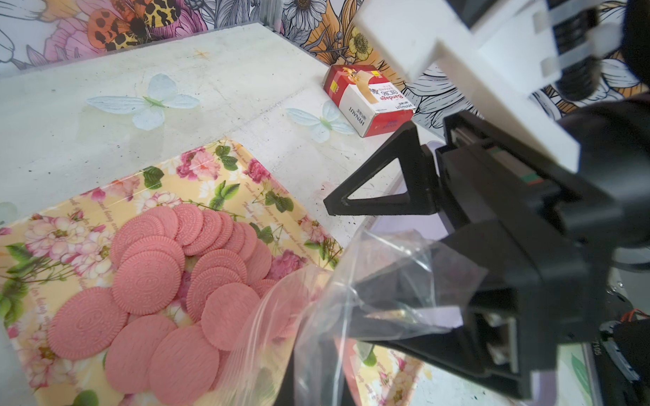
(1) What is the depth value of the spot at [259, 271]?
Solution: 0.212 meters
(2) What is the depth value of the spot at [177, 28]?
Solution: 0.430 meters
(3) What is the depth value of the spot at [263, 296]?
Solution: 0.178 meters
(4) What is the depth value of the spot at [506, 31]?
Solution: 0.084 meters
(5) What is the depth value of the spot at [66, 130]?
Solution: 0.242 meters
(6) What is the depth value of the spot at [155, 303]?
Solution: 0.176 meters
